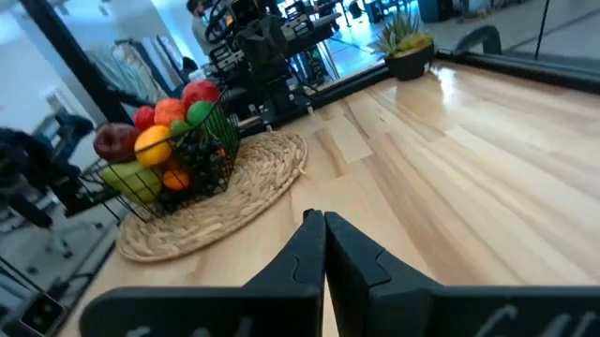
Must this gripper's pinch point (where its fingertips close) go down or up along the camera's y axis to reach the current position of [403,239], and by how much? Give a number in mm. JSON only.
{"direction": "down", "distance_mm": 47}

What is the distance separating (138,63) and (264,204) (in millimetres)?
5318

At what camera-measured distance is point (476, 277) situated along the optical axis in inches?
9.15

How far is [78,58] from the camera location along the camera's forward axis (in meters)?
0.63

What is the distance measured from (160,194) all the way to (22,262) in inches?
133.74

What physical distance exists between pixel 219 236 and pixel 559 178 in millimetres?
381

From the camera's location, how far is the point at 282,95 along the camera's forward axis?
0.72m

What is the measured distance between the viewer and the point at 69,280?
457mm

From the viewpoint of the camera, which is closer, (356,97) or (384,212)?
(384,212)

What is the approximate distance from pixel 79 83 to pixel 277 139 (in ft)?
1.47

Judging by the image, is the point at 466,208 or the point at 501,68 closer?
the point at 466,208

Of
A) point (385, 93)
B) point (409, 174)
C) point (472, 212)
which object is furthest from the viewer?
point (385, 93)

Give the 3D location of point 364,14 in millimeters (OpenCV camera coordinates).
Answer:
(1113, -2603, 5015)

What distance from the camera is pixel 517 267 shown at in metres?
0.23

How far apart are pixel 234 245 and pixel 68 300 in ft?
0.85

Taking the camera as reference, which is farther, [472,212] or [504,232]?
[472,212]

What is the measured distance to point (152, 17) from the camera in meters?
4.74

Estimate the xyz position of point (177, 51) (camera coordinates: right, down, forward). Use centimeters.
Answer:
(-198.2, -197.9, 501.3)

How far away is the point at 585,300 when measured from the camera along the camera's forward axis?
35 mm

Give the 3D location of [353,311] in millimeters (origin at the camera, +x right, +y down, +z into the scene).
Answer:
(13, 33, 70)

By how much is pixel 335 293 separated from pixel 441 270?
0.658ft

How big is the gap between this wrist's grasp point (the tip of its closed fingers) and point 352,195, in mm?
282

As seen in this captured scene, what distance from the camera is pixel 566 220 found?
0.24 m

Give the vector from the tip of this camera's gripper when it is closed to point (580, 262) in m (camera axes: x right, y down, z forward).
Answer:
(0.189, 0.046, 0.103)

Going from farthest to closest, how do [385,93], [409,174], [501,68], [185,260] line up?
1. [385,93]
2. [501,68]
3. [185,260]
4. [409,174]

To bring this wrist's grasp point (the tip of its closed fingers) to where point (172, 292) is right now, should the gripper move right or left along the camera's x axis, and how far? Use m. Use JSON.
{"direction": "left", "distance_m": 0.025}

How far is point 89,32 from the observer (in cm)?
446.5
